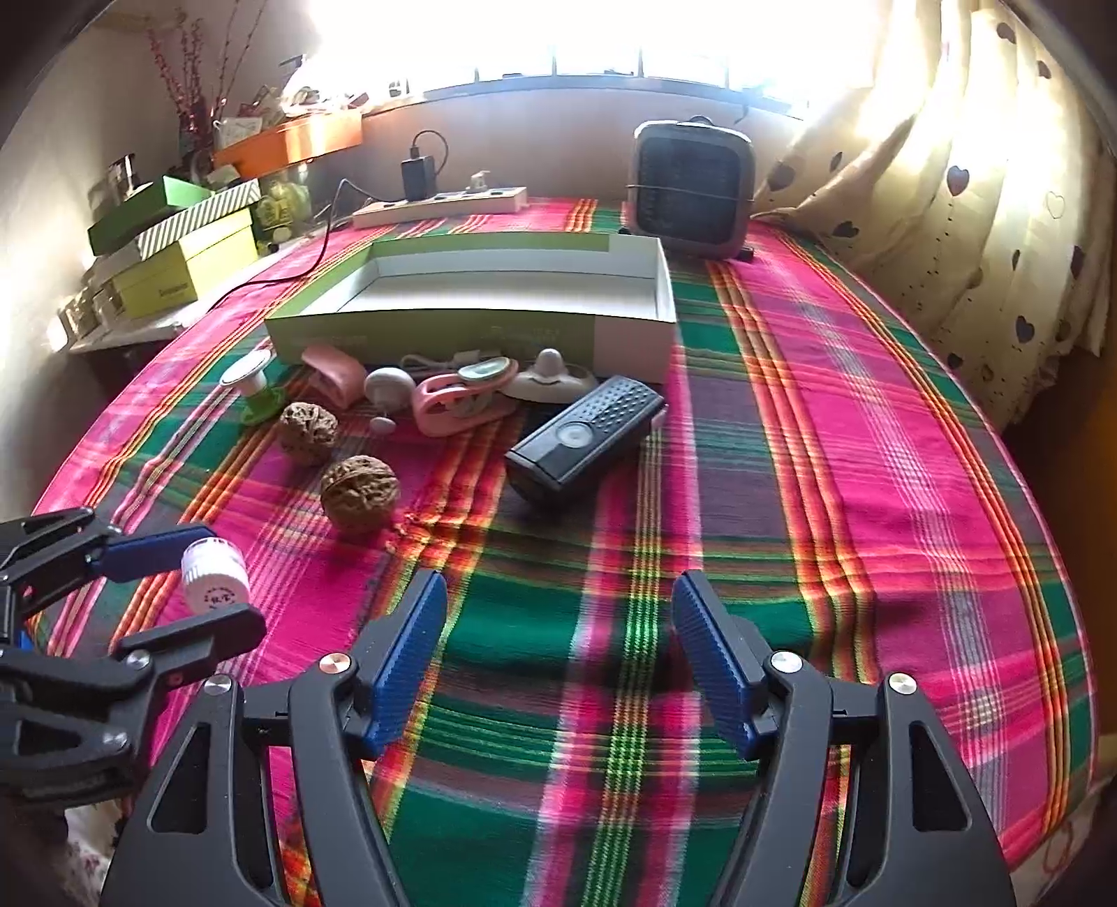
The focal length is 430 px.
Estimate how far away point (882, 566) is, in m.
0.128
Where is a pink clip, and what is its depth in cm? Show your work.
Pixel: (440, 401)
Edge pixels: (412, 411), (502, 394)
Size in the image = √((502 − 412)² + (411 − 394)²) = 92 px
Actual size ≈ 4.0 cm
Distance from the camera = focal length × actual size ÷ size in the image = 430 × 4.0 ÷ 92 = 18.7 cm
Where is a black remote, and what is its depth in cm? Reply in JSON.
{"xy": [564, 458], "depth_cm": 14.4}
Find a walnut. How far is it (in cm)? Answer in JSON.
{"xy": [358, 486], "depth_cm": 13.8}
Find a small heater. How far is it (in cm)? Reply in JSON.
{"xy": [692, 187], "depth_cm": 30.9}
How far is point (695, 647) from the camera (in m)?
0.092
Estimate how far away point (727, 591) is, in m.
0.130
